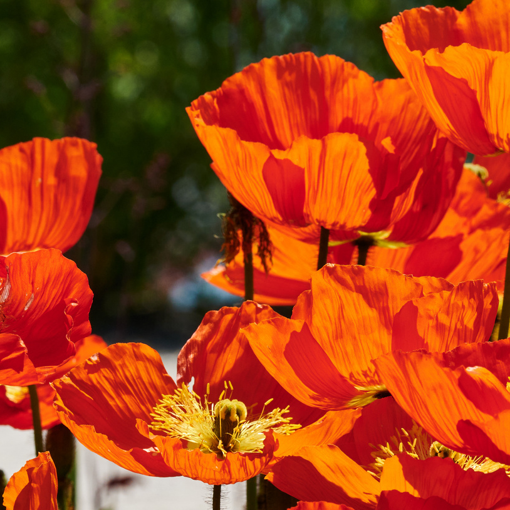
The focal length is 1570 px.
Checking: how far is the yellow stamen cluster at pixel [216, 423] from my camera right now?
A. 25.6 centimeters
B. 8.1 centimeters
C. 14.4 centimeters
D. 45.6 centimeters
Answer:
D
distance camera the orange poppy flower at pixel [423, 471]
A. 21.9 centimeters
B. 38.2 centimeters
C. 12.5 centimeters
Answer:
B
